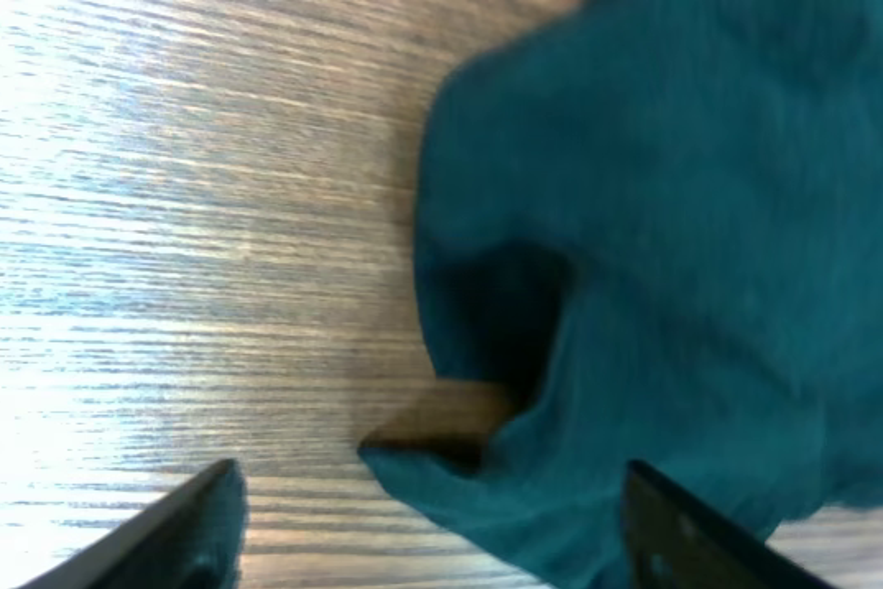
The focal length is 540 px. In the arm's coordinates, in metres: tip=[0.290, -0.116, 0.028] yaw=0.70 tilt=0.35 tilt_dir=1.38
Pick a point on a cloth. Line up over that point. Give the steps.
Cloth: pixel (689, 239)
Going straight down, the gripper lands at: (386, 393)
Offset right in the image ≈ 0.083 m
Offset up in the image ≈ 0.037 m
Image right, in the arm's axes = (cos(yaw), sin(yaw)) = (cos(0.70), sin(0.70)) = (0.765, 0.644)
Image up, in the arm's axes = (-sin(yaw), cos(yaw)) = (-0.644, 0.765)
Move = offset right × image right + offset up × image up = 0.083 × (0.765, 0.644) + 0.037 × (-0.644, 0.765) = (0.040, 0.082) m
New position = tip + move = (0.290, -0.116) + (0.040, 0.082) = (0.330, -0.034) m
Length of the move = √(0.040² + 0.082²) = 0.091 m
Lined up to begin with (within 0.02 m)? 0.091 ≥ 0.02, so no
